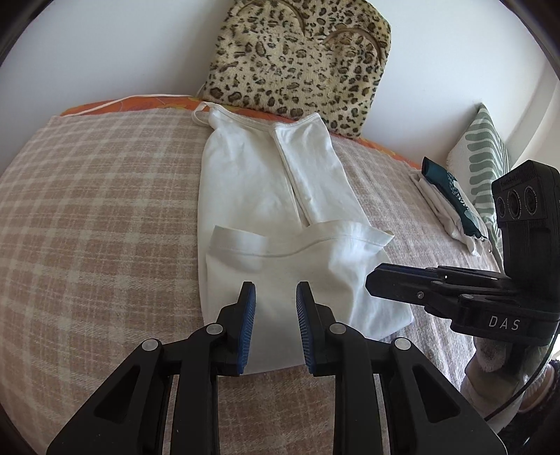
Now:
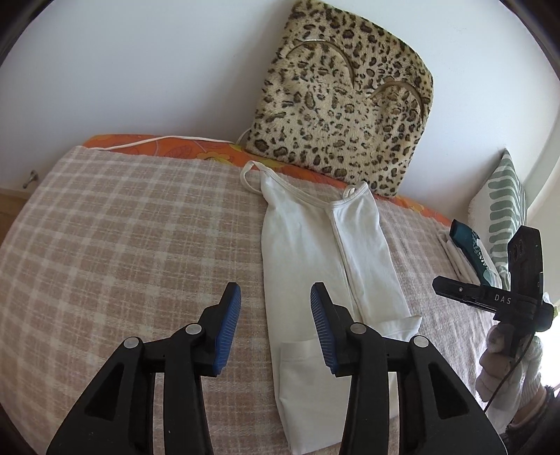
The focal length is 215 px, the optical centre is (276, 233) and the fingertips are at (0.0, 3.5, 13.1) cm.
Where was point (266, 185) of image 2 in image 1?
[212, 116]
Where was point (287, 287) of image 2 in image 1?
[223, 190]
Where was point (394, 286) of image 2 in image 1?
[351, 201]
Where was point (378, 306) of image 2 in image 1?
[330, 214]
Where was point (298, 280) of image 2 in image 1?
[236, 185]
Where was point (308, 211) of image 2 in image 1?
[254, 135]
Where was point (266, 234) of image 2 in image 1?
[206, 150]
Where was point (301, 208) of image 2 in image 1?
[246, 132]
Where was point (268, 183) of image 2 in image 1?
[215, 114]
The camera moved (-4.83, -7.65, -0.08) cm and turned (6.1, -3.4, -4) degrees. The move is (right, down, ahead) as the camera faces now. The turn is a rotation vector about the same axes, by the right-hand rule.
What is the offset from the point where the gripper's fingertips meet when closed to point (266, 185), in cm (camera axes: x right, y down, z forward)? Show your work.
Match in image 1: (212, 116)
Lens distortion: too large to triangulate
Depth ≈ 27.8 cm
Right of the camera = (x - centre x) * depth / focal length = (266 - 276) * 27.8 / 215 = -1.3 cm
Down from the camera = (y - centre y) * depth / focal length = (185 - 233) * 27.8 / 215 = -6.2 cm
Offset = (right, down, depth) - fingertips = (-1.3, -6.2, 27.8) - (0.0, 3.5, 13.1) = (-1.3, -9.7, 14.7) cm
Between the fingers? no
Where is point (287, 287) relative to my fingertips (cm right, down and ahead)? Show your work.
Match in image 1: (223, 190)
Lens distortion: small
With the camera's turn undone = (223, 190) rotated by (-6.1, 3.4, 4) degrees = (239, 211)
Disparity in y = 211 - 287 = -76 px
Pixels from centre = 211 - 233 = -22 px
Depth = (focal length * move down - pixels from centre * move ahead) / disparity = (215 * (-7.65) - (-22) * (-0.08)) / (-76) = (-1644.75 - 1.76) / (-76) = -1646.51 / (-76) = 21.7 cm
Right of the camera ≈ 1.1 cm
Down from the camera ≈ 5.6 cm
Offset = (right, down, depth) - fingertips = (1.1, 5.6, 21.7) - (0.0, 3.5, 13.1) = (1.1, 2.1, 8.6) cm
Between the fingers? no
